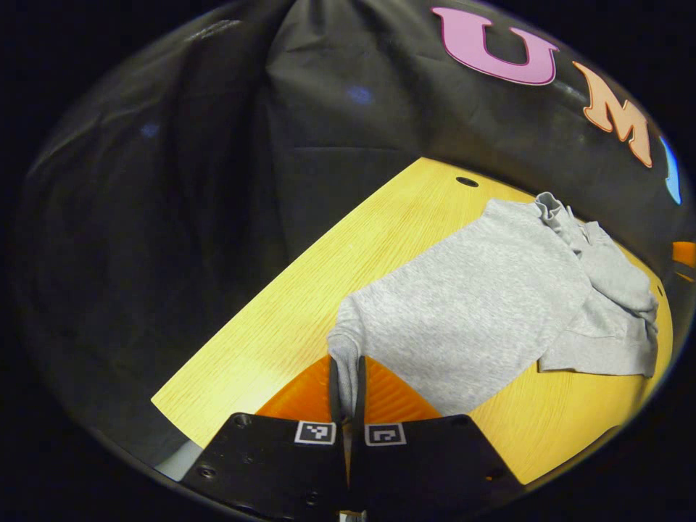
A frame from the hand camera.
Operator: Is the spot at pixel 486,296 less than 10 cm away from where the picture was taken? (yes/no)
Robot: No.
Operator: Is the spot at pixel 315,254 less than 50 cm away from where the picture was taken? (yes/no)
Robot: Yes.
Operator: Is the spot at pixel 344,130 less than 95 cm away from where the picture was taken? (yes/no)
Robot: Yes.
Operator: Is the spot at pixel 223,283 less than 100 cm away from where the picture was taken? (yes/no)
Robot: Yes.
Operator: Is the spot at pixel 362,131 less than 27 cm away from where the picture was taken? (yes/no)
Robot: No.
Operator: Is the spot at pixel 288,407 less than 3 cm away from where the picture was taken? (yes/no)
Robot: No.
